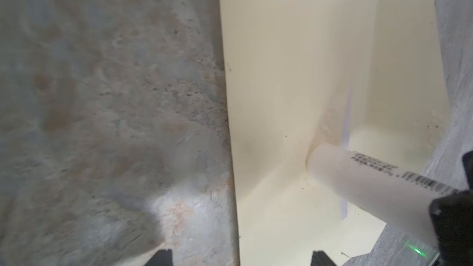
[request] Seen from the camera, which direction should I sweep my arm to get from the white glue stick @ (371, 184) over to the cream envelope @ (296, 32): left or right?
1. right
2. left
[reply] 2
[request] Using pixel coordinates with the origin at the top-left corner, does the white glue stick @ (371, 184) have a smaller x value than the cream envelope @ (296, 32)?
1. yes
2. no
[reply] 2
